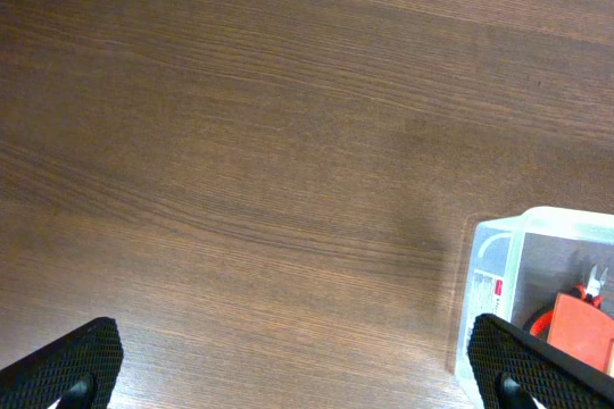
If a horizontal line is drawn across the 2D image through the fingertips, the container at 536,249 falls above it.
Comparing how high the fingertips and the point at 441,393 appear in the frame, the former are higher.
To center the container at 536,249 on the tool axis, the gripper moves 23.8 centimetres to the right and 12.8 centimetres down.
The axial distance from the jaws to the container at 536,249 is 23.9 centimetres.
